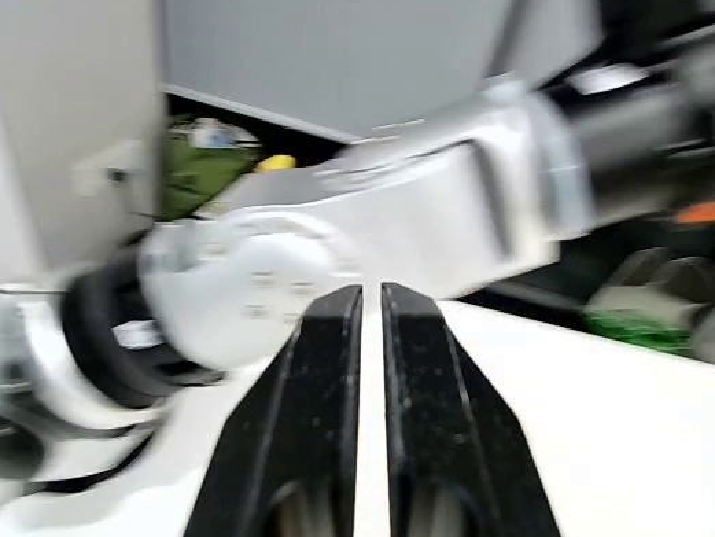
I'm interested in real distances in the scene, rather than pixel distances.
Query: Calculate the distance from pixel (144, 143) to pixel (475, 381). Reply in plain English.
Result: The segment joining pixel (144, 143) and pixel (475, 381) has a length of 979 millimeters.
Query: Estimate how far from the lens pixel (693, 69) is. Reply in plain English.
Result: Along the camera's viewing axis, pixel (693, 69) is 141 millimeters out.
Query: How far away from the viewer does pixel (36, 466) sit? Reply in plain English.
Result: The depth of pixel (36, 466) is 203 millimeters.
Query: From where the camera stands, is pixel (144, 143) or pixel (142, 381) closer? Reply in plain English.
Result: Comparing how far pixel (144, 143) and pixel (142, 381) are from the camera, the nearer is pixel (142, 381).
